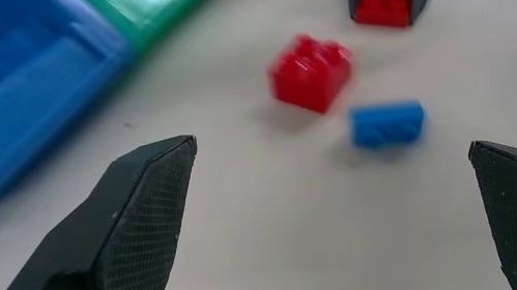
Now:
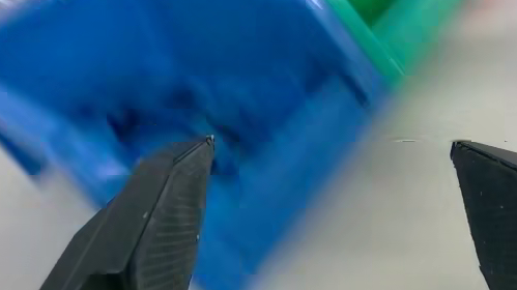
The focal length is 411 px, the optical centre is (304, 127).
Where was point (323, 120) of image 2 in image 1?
[50, 78]
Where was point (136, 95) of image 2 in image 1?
out of view
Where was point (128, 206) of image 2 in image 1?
on the gripper
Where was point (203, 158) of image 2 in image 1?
on the gripper
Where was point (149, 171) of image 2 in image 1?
on the gripper
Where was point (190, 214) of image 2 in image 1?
on the gripper
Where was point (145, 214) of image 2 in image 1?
on the gripper
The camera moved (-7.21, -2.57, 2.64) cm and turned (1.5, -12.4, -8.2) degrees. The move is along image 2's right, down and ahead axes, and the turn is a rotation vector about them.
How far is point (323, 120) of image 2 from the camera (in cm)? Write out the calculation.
In image 1: (50, 78)
Lens distortion: small
Without the rotation = (50, 78) rotated by (-1.5, 12.4, 8.2) degrees = (168, 67)
Parallax in x = 168 - 323 = -155 px
Pixels from centre = 168 - 304 = -136 px
Depth = (focal length * move right - pixels from centre * move ahead) / parallax = (411 * (-7.21) - (-136) * 2.64) / (-155) = (-2963.31 - (-359.04)) / (-155) = -2604.27 / (-155) = 16.8 cm
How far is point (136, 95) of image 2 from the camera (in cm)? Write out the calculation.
In image 1: out of view, so can't triangulate
Estimated depth ≈ 24.0 cm
